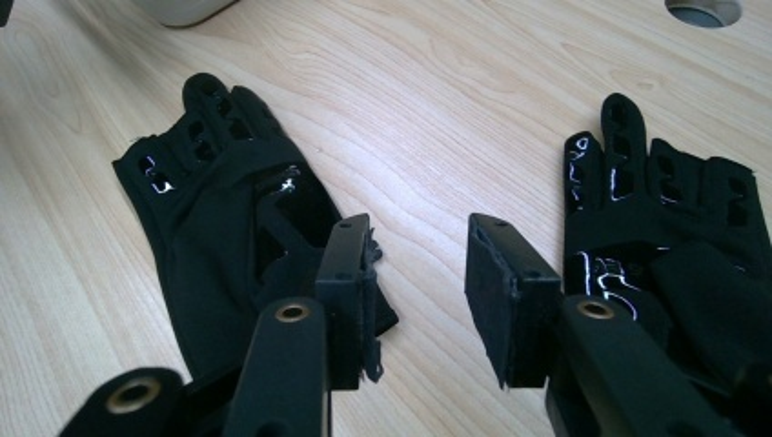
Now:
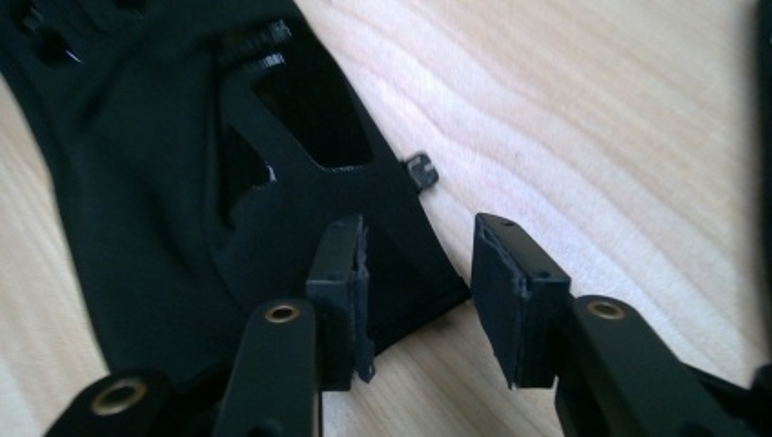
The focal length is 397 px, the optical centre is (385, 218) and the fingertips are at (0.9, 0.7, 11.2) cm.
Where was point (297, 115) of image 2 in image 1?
[301, 219]
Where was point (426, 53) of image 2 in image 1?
[380, 181]
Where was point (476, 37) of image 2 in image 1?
[408, 171]
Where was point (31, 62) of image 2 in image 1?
[148, 191]
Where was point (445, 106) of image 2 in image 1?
[388, 212]
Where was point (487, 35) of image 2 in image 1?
[414, 170]
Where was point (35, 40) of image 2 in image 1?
[150, 178]
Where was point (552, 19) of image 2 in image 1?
[454, 159]
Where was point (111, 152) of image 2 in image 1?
[195, 246]
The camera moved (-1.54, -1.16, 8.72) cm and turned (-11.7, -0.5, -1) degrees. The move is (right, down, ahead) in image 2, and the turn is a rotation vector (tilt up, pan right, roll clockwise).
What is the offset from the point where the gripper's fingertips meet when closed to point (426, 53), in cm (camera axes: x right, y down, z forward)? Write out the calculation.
Same point in image 1: (380, 181)
Lens distortion: small
With the camera's turn undone = (380, 181) rotated by (11.7, 0.5, 1) degrees = (385, 96)
Disparity in y = 96 − 53 = 43 px
Pixels from centre = 96 − 218 = -122 px
Depth = (focal length × move down − pixels from centre × move ahead) / disparity = (397 × (-1.16) − (-122) × 8.72) / 43 = (-460.52 − (-1063.84)) / 43 = 603.32 / 43 = 14.0 cm
Right of the camera = (x − centre x) × depth / focal length = (426 − 385) × 14.0 / 397 = 1.4 cm
Down from the camera = (y − centre y) × depth / focal length = (53 − 218) × 14.0 / 397 = -5.8 cm
Offset = (right, down, depth) − fingertips = (1.4, -5.8, 14.0) − (0.9, 0.7, 11.2) = (0.5, -6.5, 2.8) cm
Between the fingers? no
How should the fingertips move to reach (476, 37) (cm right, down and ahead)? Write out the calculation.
Same point in image 1: (408, 171)
Lens distortion: small
With the camera's turn undone = (408, 171) rotated by (11.7, 0.5, 1) degrees = (414, 86)
Disparity in x = 414 − 476 = -62 px
Pixels from centre = 414 − 385 = 29 px
Depth = (focal length × move right − pixels from centre × move ahead) / disparity = (397 × (-1.54) − 29 × 8.72) / (-62) = (-611.38 − 252.88) / (-62) = -864.26 / (-62) = 13.9 cm
Right of the camera = (x − centre x) × depth / focal length = (476 − 385) × 13.9 / 397 = 3.2 cm
Down from the camera = (y − centre y) × depth / focal length = (37 − 218) × 13.9 / 397 = -6.3 cm
Offset = (right, down, depth) − fingertips = (3.2, -6.3, 13.9) − (0.9, 0.7, 11.2) = (2.3, -7.0, 2.7) cm
Between the fingers? no
